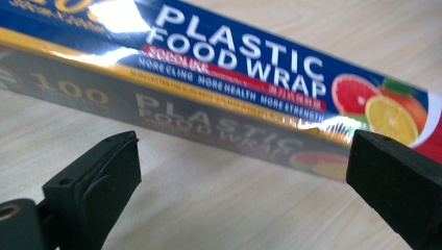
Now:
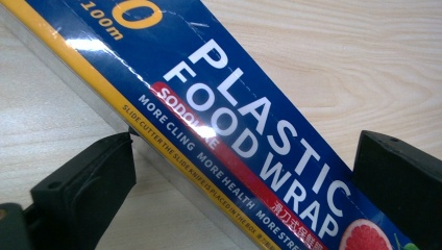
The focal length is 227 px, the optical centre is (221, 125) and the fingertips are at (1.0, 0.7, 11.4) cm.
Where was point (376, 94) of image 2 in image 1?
[331, 1]
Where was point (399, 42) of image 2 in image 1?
out of view
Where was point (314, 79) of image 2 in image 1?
[275, 6]
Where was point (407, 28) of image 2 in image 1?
out of view
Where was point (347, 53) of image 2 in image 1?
out of view
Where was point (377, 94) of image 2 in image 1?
[331, 1]
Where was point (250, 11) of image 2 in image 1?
out of view
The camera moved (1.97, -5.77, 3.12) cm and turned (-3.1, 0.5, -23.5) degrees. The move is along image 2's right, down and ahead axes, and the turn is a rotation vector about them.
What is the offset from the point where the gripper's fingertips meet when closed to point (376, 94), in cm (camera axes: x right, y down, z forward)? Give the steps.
Match in image 1: (331, 1)
Lens distortion: small
With the camera's turn undone = (331, 1) rotated by (3.1, -0.5, 23.5) degrees = (375, 41)
Parallax in y = 41 - 94 = -53 px
Pixels from centre = 41 - 125 = -84 px
Depth = (focal length * move down - pixels from centre * move ahead) / parallax = (227 * (-5.77) - (-84) * 3.12) / (-53) = (-1309.79 - (-262.08)) / (-53) = -1047.71 / (-53) = 19.8 cm
Right of the camera: about 13.7 cm
Down from the camera: about -2.7 cm
Offset = (right, down, depth) - fingertips = (13.7, -2.7, 19.8) - (1.0, 0.7, 11.4) = (12.7, -3.4, 8.4) cm
Between the fingers? no
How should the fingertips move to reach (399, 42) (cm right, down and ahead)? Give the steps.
Match in image 1: out of view, so can't triangulate
Depth: about 21.8 cm
Right of the camera: about 17.4 cm
Down from the camera: about -8.1 cm
Offset = (right, down, depth) - fingertips = (17.4, -8.1, 21.8) - (1.0, 0.7, 11.4) = (16.4, -8.8, 10.4) cm
Between the fingers? no
